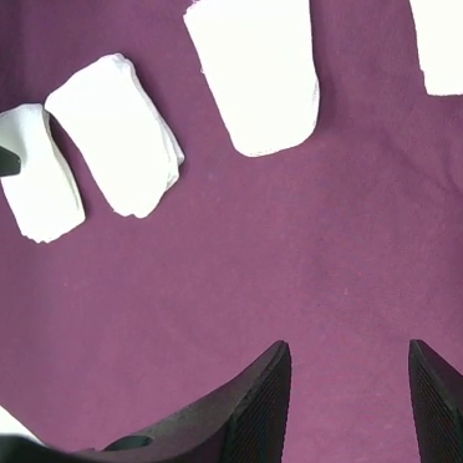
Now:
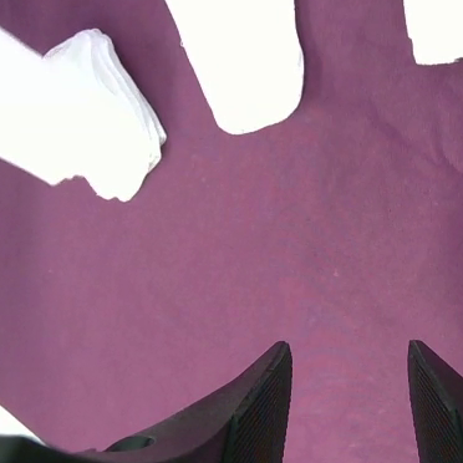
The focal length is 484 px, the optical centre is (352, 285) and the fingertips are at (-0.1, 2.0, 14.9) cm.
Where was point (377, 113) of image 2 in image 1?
[390, 140]
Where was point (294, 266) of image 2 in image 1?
[305, 285]
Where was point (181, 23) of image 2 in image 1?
[202, 51]
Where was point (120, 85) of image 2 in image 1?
[141, 106]
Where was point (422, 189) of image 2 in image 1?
[431, 213]
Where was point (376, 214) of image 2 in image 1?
[386, 236]
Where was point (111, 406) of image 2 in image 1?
[122, 418]
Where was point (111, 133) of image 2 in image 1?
[131, 154]
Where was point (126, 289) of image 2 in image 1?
[140, 303]
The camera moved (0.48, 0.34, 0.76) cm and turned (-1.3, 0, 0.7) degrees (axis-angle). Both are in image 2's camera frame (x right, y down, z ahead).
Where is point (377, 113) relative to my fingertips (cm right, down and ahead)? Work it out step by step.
In image 1: (390, 140)
Lens distortion: small
With the camera's turn undone = (390, 140) rotated by (1.3, 0, -0.7) degrees = (388, 127)
Parallax in y = 127 − 113 = 14 px
Pixels from centre = 127 − 285 = -158 px
Depth = (focal length × move down − pixels from centre × move ahead) / parallax = (484 × 0.34 − (-158) × 0.76) / 14 = (164.56 − (-120.08)) / 14 = 284.64 / 14 = 20.3 cm
Right of the camera = (x − centre x) × depth / focal length = (377 − 352) × 20.3 / 484 = 1.0 cm
Down from the camera = (y − centre y) × depth / focal length = (113 − 285) × 20.3 / 484 = -7.2 cm
Offset = (right, down, depth) − fingertips = (1.0, -7.2, 20.3) − (-0.1, 2.0, 14.9) = (1.1, -9.2, 5.4) cm
Would closing now pinch that exact spot? no
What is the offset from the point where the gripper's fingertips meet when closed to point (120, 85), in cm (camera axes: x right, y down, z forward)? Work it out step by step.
In image 1: (141, 106)
Lens distortion: small
With the camera's turn undone = (141, 106) rotated by (1.3, 0, -0.7) degrees = (137, 96)
Parallax in x = 137 − 120 = 17 px
Pixels from centre = 137 − 352 = -215 px
Depth = (focal length × move right − pixels from centre × move ahead) / parallax = (484 × 0.48 − (-215) × 0.76) / 17 = (232.32 − (-163.4)) / 17 = 395.72 / 17 = 23.3 cm
Right of the camera ≈ -11.3 cm
Down from the camera ≈ -9.7 cm
Offset = (right, down, depth) − fingertips = (-11.3, -9.7, 23.3) − (-0.1, 2.0, 14.9) = (-11.2, -11.7, 8.4) cm
Would closing now pinch that exact spot? no
